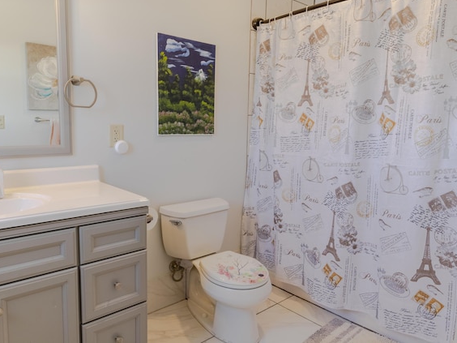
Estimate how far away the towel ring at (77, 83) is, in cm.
162.2
